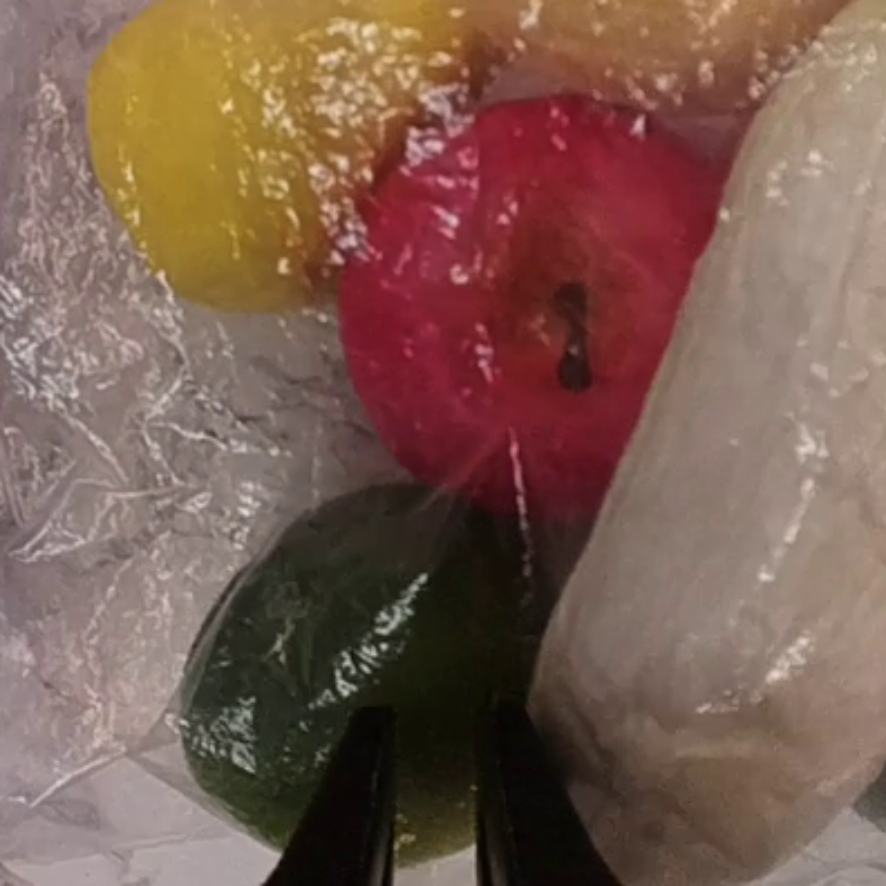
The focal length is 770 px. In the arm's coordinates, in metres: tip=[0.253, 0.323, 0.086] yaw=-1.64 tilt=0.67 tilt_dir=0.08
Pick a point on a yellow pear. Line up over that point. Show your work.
Yellow pear: at (247, 108)
Where the gripper would land: (439, 712)
Error right in the image ~ -0.030 m
Error up in the image ~ 0.092 m
Image right, in the arm's axes = (cos(yaw), sin(yaw)) = (cos(-1.64), sin(-1.64)) = (-0.069, -0.998)
Image up, in the arm's axes = (-sin(yaw), cos(yaw)) = (0.998, -0.069)
Move = error right * image right + error up * image up = -0.030 * (-0.069, -0.998) + 0.092 * (0.998, -0.069) = (0.094, 0.024) m
Target = tip + move = (0.253, 0.323) + (0.094, 0.024) = (0.347, 0.347) m
Distance to move = sqrt(0.094**2 + 0.024**2) = 0.097 m
Lined up before the move (within 0.02 m)? 0.097 >= 0.02, so no
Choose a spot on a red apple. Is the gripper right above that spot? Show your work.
Red apple: at (520, 265)
Where the gripper would land: (439, 712)
Error right in the image ~ 0.013 m
Error up in the image ~ 0.065 m
Image right, in the arm's axes = (cos(yaw), sin(yaw)) = (cos(-1.64), sin(-1.64)) = (-0.069, -0.998)
Image up, in the arm's axes = (-sin(yaw), cos(yaw)) = (0.998, -0.069)
Move = error right * image right + error up * image up = 0.013 * (-0.069, -0.998) + 0.065 * (0.998, -0.069) = (0.064, -0.017) m
Target = tip + move = (0.253, 0.323) + (0.064, -0.017) = (0.317, 0.306) m
Distance to move = sqrt(0.064**2 + (-0.017)**2) = 0.066 m
Lined up (within 0.02 m)? 0.066 >= 0.02, so no
